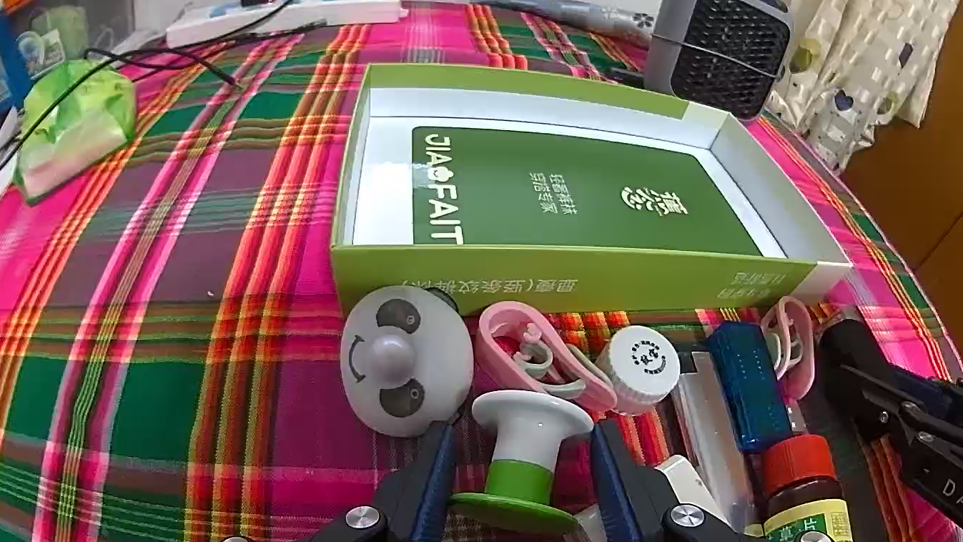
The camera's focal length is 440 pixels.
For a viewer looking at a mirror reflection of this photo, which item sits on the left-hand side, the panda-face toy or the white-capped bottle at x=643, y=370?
the white-capped bottle
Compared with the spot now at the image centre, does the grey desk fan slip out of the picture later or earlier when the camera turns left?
earlier
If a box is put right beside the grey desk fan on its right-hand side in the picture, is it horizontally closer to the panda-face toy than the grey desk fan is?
no
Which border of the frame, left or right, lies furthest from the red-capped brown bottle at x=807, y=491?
left
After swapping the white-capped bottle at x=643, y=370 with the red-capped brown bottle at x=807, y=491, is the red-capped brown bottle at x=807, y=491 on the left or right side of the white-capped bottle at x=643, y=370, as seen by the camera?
left
